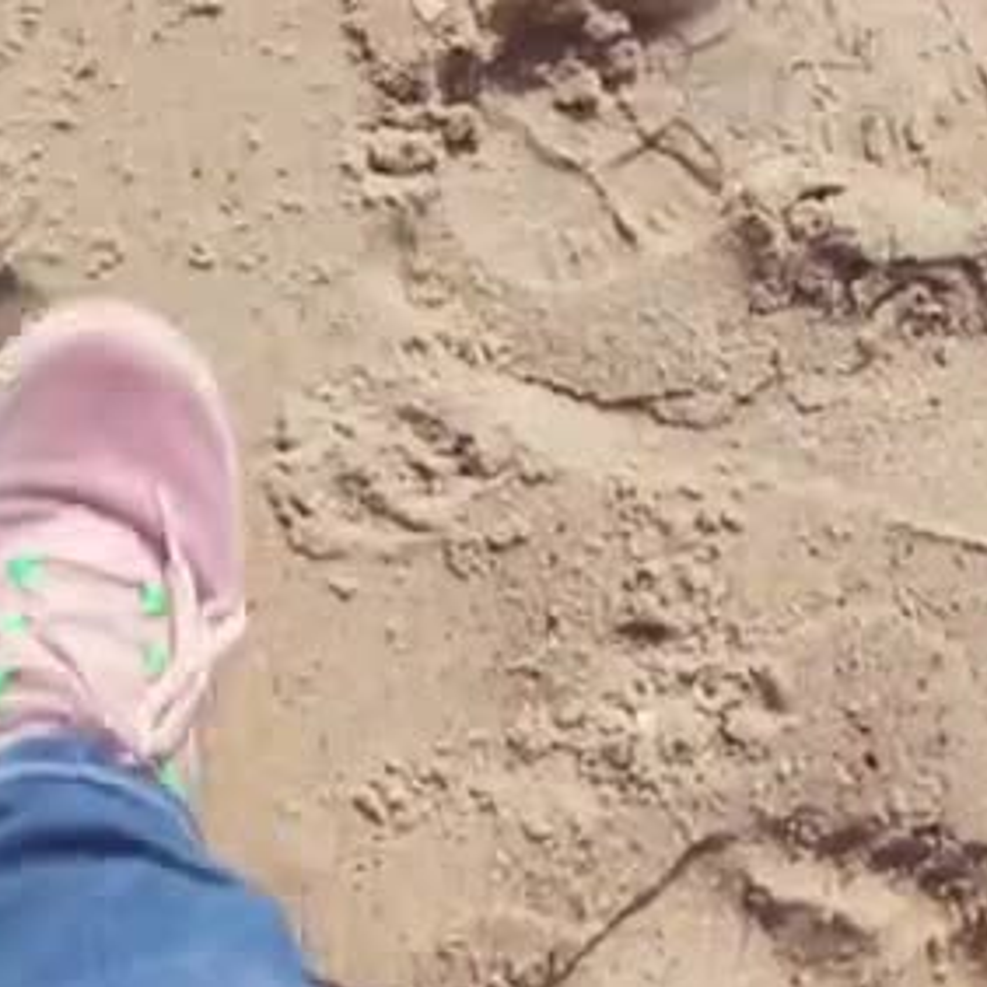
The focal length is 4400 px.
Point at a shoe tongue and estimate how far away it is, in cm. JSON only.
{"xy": [75, 621], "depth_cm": 150.9}
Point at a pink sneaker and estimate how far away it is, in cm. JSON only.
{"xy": [92, 544], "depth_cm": 152.1}
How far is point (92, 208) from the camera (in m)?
1.53
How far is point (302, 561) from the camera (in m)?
1.52
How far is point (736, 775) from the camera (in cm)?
148.3
